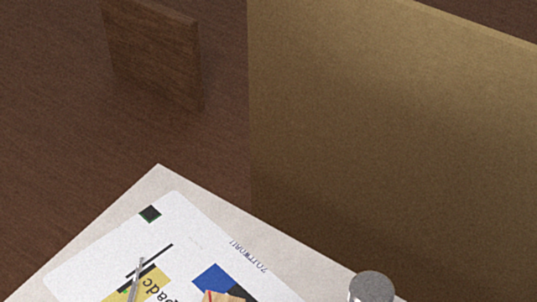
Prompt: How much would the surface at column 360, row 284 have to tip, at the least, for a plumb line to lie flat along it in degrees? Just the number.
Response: 90

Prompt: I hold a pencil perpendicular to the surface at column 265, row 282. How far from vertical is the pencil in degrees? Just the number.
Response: 0

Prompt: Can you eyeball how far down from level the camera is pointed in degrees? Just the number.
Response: 46

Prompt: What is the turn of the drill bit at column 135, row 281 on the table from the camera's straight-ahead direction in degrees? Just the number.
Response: 5

